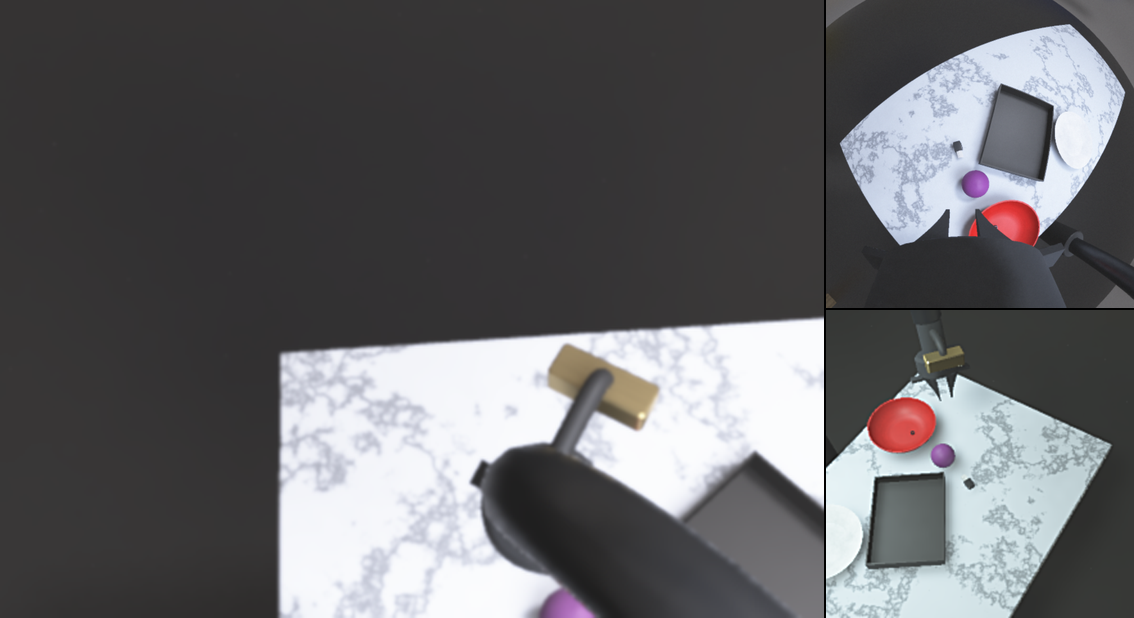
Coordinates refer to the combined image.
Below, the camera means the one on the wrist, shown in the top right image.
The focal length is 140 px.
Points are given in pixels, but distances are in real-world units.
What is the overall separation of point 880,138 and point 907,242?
26.5 cm

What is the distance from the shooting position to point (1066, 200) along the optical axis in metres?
0.350

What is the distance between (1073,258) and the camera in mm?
1096

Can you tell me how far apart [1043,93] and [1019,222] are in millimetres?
360

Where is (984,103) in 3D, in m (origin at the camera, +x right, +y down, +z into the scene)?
(0.012, -0.127, 0.344)

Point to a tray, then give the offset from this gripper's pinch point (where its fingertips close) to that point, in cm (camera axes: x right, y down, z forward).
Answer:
(1018, 134), offset (10.9, -9.4, 23.4)

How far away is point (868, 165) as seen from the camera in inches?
10.99

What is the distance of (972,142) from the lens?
1.072ft

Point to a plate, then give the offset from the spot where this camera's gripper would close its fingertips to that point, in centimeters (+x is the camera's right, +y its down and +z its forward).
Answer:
(1073,140), offset (29.6, -8.7, 26.2)

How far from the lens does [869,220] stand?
2.802ft

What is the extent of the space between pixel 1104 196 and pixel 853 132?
2.186m

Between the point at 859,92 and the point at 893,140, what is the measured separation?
1.307 meters

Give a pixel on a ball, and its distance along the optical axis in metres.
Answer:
[975,183], 0.260 metres

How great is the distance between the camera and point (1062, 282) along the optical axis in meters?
1.044

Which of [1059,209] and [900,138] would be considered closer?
[900,138]

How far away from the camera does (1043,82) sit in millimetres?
386

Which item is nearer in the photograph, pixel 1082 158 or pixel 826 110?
pixel 1082 158

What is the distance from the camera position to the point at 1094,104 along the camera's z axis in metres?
0.422

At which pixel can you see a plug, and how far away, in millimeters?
(958, 149), 305 millimeters

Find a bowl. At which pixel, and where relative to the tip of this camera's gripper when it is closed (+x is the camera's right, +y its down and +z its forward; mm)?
(1012, 221), offset (96, 113, 205)

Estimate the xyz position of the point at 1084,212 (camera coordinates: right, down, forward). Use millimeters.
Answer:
(1133, 610, 1170)

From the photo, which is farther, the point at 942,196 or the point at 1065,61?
the point at 1065,61
